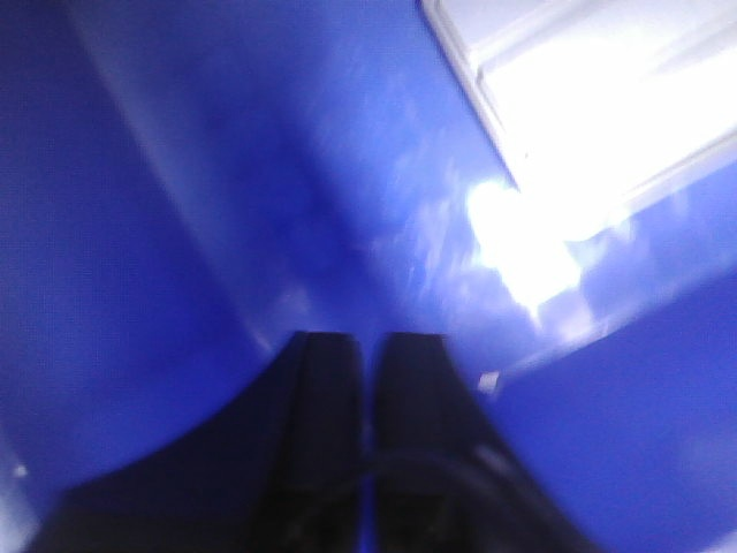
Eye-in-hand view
What is the distance between the camera and the spot at pixel (303, 403)? Round it.
I'd say 8 cm.
Depth reading at the spot at pixel (249, 138)? Round it.
30 cm.
How far back from the lens is the spot at pixel (525, 516)? Round it.
The depth is 6 cm.
